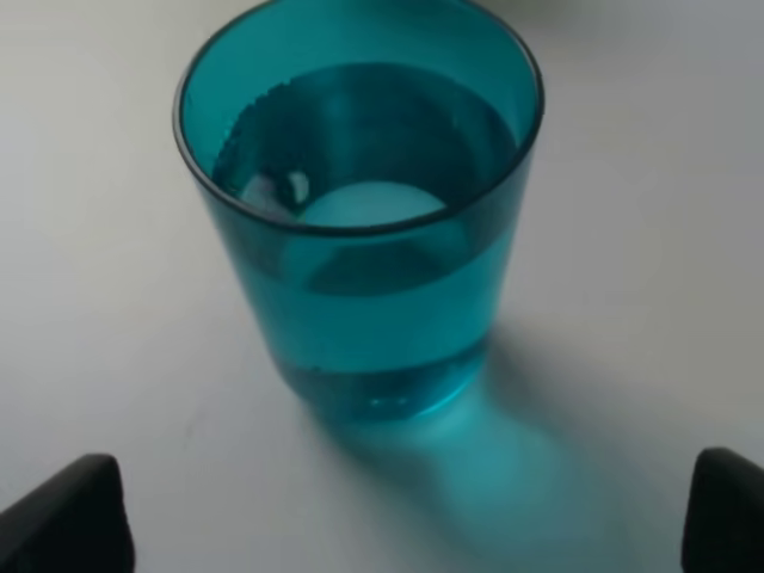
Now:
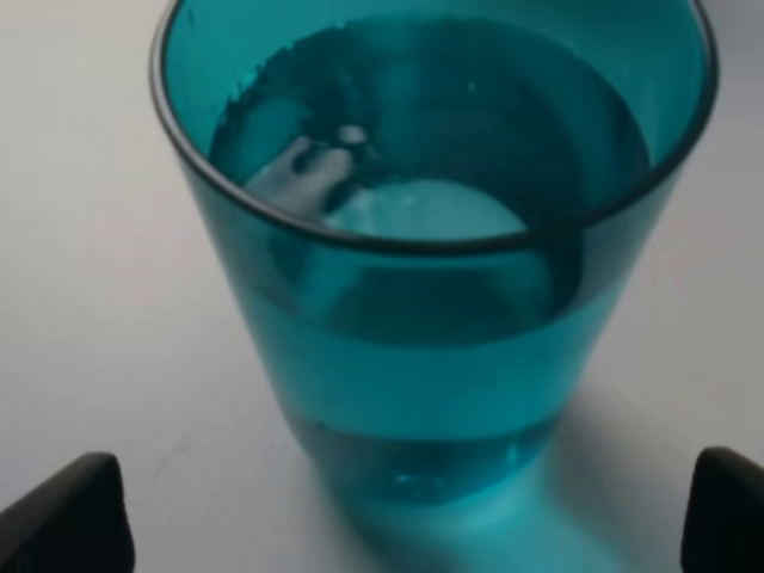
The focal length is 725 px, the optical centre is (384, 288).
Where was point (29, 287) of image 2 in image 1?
[44, 309]
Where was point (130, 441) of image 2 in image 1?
[158, 416]
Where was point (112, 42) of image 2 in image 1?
[69, 91]
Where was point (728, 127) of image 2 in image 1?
[591, 98]
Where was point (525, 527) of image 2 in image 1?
[475, 426]
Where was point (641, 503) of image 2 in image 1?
[557, 394]
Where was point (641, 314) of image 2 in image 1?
[541, 255]
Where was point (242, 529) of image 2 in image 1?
[261, 465]
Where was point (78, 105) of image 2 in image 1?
[51, 150]
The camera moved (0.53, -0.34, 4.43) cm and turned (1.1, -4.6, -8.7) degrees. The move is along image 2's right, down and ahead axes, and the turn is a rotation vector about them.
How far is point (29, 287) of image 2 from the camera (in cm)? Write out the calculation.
Match in image 1: (44, 309)
Lens distortion: small
Without the rotation = (44, 309) rotated by (-1.1, 4.6, 8.7) degrees = (112, 276)
Parallax in x = 112 - 29 = 83 px
Pixels from centre = 112 - 384 = -272 px
Depth = (focal length × move right - pixels from centre × move ahead) / parallax = (725 × 0.53 - (-272) × 4.43) / 83 = (384.25 - (-1204.96)) / 83 = 1589.21 / 83 = 19.1 cm
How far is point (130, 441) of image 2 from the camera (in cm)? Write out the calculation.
Match in image 1: (158, 416)
Lens distortion: small
Without the rotation = (158, 416) rotated by (-1.1, 4.6, 8.7) degrees = (202, 397)
Parallax in x = 202 - 130 = 72 px
Pixels from centre = 202 - 384 = -182 px
Depth = (focal length × move right - pixels from centre × move ahead) / parallax = (725 × 0.53 - (-182) × 4.43) / 72 = (384.25 - (-806.26)) / 72 = 1190.51 / 72 = 16.5 cm
